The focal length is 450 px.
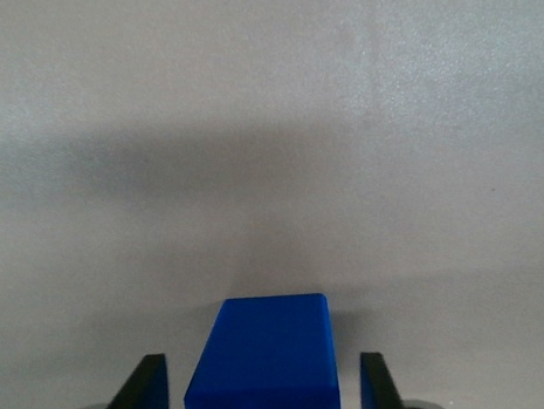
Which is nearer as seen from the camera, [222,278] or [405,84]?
[405,84]

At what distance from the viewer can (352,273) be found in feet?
0.638

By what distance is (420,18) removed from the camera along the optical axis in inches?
6.80

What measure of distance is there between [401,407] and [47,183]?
164 millimetres

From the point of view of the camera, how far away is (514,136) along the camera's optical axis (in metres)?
0.179

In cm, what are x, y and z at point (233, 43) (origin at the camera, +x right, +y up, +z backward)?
(-1.5, 6.3, -17.9)

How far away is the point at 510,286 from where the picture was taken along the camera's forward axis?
0.191m

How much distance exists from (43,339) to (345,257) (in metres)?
0.142

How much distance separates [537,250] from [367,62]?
4.26 inches

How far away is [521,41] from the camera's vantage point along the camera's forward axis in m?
0.172

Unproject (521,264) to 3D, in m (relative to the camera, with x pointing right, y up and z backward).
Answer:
(0.108, -0.026, -0.189)

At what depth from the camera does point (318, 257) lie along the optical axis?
19.4 centimetres

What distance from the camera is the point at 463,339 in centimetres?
19.7

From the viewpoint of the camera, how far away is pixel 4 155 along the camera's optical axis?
0.194m

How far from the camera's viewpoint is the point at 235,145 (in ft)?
0.613

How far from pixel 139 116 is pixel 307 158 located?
0.071 m

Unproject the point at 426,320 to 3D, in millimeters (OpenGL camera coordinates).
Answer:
(69, -52, -197)

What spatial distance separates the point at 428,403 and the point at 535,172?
112 mm

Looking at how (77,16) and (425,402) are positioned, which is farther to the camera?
(425,402)

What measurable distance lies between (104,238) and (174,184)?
1.56 inches
